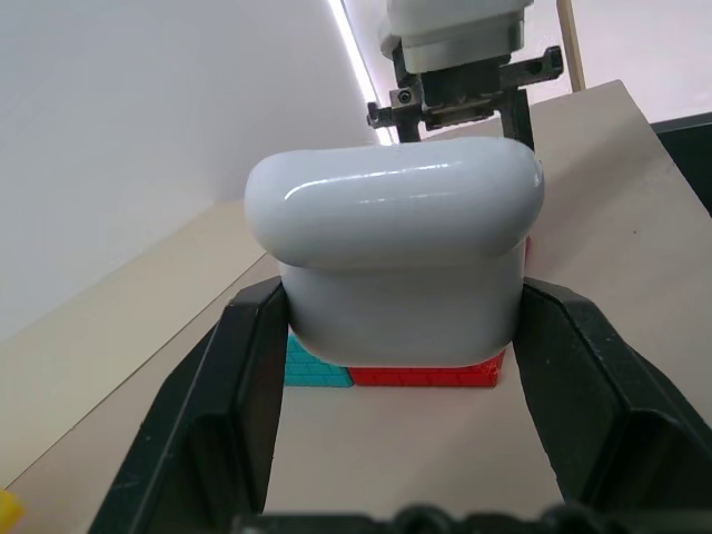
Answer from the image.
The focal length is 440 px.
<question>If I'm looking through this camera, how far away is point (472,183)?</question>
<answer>approx. 7.0cm</answer>
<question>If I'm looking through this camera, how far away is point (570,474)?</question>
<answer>approx. 7.1cm</answer>
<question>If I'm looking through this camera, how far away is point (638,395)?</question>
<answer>approx. 6.0cm</answer>
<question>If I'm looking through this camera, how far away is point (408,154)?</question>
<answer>approx. 7.5cm</answer>
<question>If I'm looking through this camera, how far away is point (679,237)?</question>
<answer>approx. 22.8cm</answer>
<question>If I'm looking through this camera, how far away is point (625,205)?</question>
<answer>approx. 28.0cm</answer>
